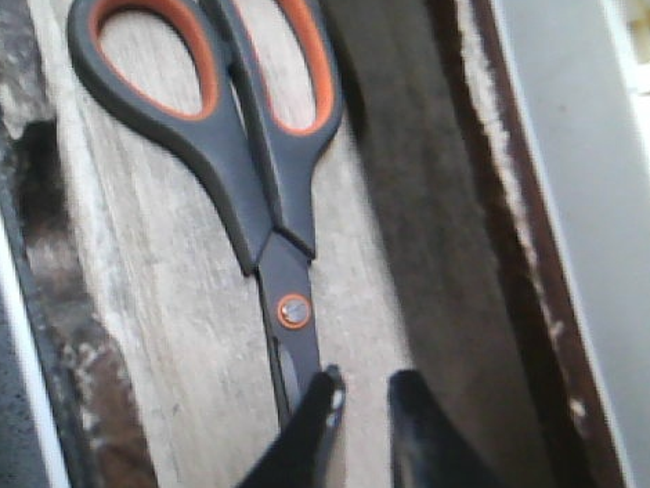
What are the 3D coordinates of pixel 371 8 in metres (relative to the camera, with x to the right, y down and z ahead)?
(0.017, -0.087, 0.250)

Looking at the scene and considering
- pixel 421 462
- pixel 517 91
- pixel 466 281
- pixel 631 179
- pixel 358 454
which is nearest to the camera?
pixel 421 462

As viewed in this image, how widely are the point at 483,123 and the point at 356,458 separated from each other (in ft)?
0.378

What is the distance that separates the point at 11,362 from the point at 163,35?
0.156 meters

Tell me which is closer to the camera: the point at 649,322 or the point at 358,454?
the point at 649,322

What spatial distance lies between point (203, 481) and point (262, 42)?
5.38 inches

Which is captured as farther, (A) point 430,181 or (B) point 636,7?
(A) point 430,181

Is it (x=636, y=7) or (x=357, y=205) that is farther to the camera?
(x=357, y=205)

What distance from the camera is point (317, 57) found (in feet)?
0.745

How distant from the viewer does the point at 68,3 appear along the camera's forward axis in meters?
0.201

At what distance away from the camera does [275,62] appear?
0.226 m

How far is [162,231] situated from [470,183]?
0.298ft

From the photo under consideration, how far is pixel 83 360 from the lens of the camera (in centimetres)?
12.0

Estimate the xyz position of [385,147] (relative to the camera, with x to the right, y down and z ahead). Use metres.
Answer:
(0.021, -0.035, 0.240)

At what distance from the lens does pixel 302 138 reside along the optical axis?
0.214 m

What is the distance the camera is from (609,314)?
0.468 ft

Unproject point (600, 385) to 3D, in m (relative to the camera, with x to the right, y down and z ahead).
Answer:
(0.061, 0.031, 0.147)

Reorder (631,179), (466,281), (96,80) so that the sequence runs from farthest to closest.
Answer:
(466,281) > (96,80) > (631,179)

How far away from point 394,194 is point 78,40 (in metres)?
0.109

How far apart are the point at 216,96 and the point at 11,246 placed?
0.287 feet

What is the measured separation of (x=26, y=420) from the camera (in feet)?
0.939

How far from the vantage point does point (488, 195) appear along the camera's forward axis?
15.6 centimetres

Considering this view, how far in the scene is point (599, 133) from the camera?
137mm
